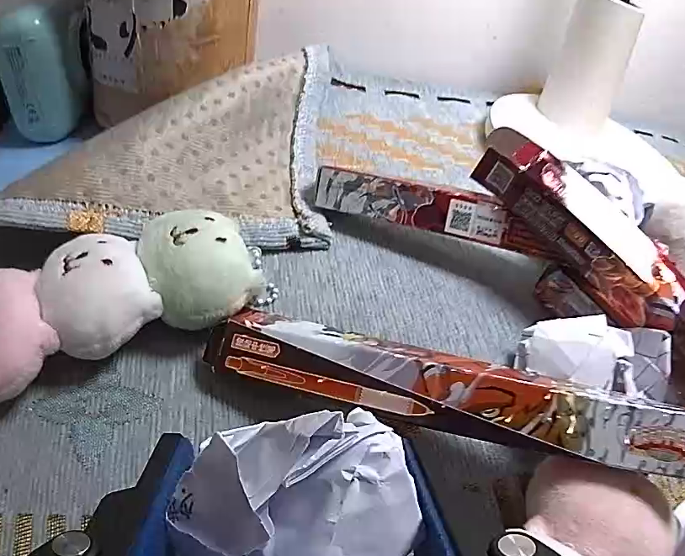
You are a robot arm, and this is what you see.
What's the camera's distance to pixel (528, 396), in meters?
About 0.133 meters.
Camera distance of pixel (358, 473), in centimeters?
About 9.0 centimeters.
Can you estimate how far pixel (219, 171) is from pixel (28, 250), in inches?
About 3.6 inches.
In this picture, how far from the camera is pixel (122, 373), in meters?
About 0.160 meters.
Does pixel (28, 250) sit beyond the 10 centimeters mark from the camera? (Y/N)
Y.
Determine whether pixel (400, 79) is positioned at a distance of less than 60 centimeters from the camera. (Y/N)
Y.
